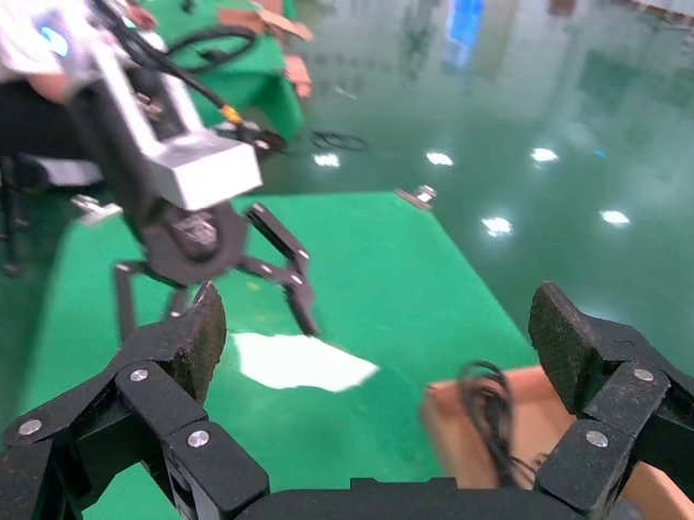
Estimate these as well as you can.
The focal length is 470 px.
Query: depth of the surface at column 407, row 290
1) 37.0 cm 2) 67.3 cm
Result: 2
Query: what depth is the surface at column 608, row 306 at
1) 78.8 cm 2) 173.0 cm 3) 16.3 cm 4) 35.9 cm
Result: 2
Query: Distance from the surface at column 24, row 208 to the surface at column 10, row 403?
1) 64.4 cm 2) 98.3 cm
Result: 2
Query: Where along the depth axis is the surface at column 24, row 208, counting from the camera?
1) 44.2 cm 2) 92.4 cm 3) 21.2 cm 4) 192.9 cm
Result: 4
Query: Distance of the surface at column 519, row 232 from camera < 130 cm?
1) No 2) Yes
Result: 1
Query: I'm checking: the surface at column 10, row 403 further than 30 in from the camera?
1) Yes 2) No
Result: 1
